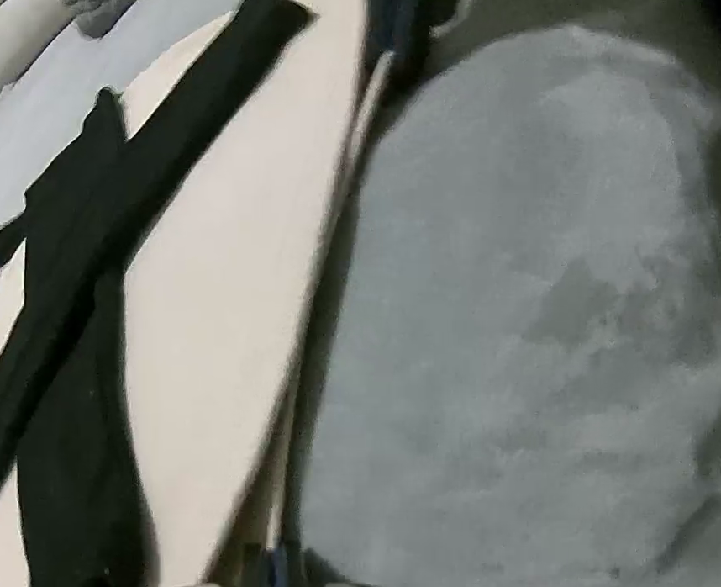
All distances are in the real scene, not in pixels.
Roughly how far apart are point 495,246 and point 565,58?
7.3 cm

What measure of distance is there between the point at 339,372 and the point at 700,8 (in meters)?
0.177

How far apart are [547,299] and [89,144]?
393 mm

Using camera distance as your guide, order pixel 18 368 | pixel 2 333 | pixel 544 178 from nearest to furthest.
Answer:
pixel 544 178
pixel 18 368
pixel 2 333

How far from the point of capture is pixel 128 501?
0.623 feet

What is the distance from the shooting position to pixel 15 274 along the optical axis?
17.41 inches

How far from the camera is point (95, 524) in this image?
19.4cm

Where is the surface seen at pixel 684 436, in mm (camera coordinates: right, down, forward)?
(69, 26, 117)

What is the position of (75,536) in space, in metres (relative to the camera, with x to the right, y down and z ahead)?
(-0.106, 0.088, 0.203)

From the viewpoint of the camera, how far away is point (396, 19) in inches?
7.68

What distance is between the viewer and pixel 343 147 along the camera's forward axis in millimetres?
204

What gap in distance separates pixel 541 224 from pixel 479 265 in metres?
0.019

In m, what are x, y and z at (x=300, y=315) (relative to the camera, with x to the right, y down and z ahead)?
(-0.017, 0.006, 0.177)

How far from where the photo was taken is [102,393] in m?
0.234

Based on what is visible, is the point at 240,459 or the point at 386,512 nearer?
the point at 386,512

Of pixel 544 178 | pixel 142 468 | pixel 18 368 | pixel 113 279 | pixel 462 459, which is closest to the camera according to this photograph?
pixel 462 459

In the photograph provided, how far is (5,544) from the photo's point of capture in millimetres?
262

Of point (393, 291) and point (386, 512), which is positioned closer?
point (386, 512)

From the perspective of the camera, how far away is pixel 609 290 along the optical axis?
13.6 centimetres

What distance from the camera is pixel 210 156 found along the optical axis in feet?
0.913

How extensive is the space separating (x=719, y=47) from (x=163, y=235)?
237 mm

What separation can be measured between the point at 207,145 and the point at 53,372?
0.142m

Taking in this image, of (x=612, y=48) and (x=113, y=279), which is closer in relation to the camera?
(x=612, y=48)
